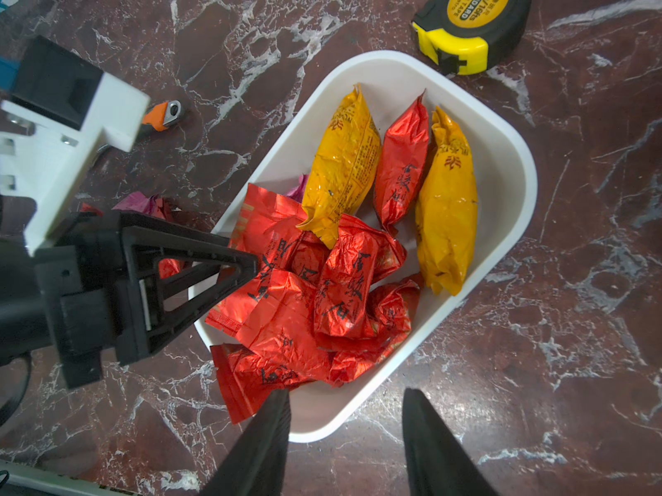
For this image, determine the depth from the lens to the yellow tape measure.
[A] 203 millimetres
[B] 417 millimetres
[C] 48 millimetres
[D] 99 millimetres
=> A
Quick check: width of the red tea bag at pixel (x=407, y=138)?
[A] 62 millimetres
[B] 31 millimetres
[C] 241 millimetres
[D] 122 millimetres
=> B
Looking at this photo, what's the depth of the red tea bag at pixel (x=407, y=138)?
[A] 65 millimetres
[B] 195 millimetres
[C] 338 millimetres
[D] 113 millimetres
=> B
